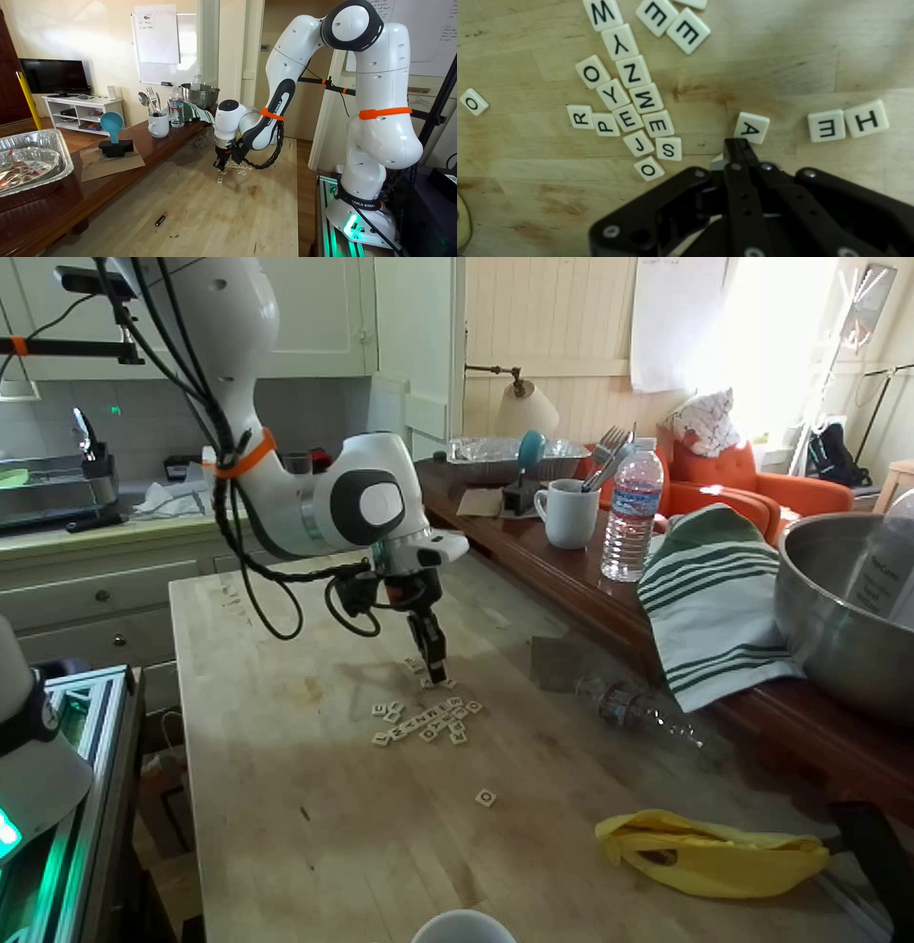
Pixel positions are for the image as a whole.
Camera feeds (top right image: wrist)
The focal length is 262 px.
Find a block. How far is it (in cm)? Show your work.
Position in the image: (752, 127)
Opposite edges: (736, 123), (766, 132)
Apparent size = sqrt((766 - 736)**2 + (132 - 123)**2) = 31 px
Real size ~ 2.0 cm
Depth = focal length * real size / apparent size = 262 * 2.0 / 31 = 16.9 cm
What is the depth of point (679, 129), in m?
0.184
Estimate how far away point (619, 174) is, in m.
0.222
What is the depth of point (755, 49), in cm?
14.5
